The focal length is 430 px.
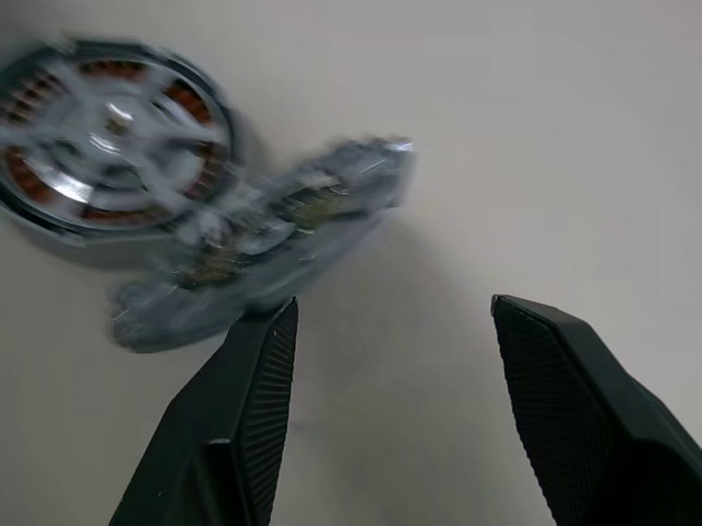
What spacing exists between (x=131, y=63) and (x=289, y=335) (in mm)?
154

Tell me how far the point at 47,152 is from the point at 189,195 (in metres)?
0.051

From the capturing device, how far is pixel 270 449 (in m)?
0.071

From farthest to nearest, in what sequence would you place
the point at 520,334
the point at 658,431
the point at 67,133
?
the point at 67,133 → the point at 520,334 → the point at 658,431

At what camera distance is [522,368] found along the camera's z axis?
0.282 ft

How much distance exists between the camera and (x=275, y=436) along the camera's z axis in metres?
0.074

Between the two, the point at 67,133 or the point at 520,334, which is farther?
the point at 67,133

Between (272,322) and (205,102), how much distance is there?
0.456ft

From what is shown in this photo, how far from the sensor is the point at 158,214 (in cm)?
16.5

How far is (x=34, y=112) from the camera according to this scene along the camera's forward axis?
0.159 metres

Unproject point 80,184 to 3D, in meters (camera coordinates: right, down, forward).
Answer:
(-0.097, -0.029, 0.156)

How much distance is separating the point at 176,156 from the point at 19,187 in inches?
2.18

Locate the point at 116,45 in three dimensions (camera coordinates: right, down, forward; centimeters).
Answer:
(-9.7, -9.2, 18.0)

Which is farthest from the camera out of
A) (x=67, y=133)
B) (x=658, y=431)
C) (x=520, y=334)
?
(x=67, y=133)

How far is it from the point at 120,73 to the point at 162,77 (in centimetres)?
1.6

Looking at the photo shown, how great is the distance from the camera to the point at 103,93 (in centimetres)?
16.9

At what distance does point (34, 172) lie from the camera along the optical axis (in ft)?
0.504

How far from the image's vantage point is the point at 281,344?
83mm

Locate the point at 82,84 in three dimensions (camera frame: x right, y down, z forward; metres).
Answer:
(-0.104, -0.070, 0.168)

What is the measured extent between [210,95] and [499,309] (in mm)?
153

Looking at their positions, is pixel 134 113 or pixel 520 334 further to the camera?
pixel 134 113

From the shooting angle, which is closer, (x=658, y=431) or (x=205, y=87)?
(x=658, y=431)

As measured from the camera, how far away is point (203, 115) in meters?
0.182
